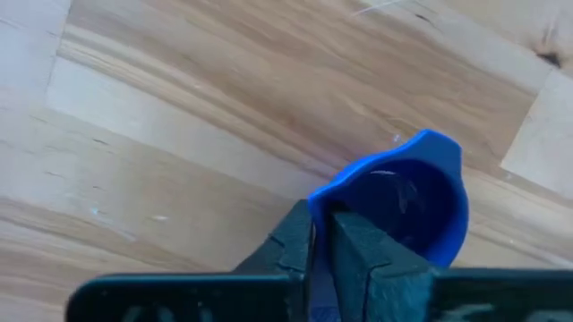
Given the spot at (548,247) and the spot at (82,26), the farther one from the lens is the spot at (548,247).
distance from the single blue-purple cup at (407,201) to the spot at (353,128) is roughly 38 mm
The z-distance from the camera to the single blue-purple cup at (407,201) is 118 mm.
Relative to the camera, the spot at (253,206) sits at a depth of 113 mm.
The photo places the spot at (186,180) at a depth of 108 mm.
